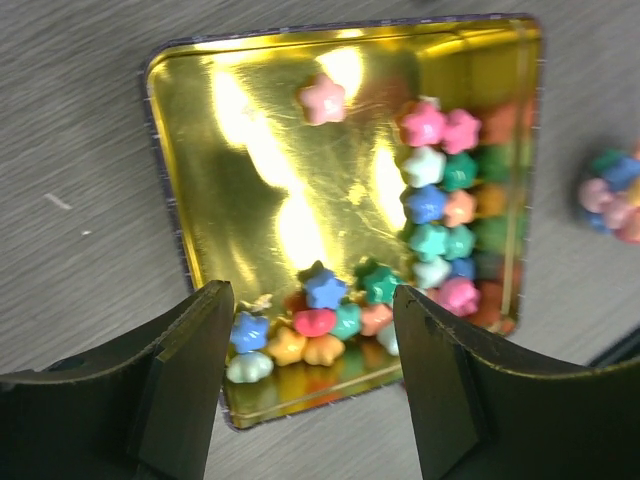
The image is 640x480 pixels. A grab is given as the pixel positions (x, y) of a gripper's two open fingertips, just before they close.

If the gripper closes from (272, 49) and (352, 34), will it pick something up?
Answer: No

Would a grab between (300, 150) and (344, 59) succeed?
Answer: No

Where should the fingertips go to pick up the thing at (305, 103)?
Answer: [[281, 107], [358, 96]]

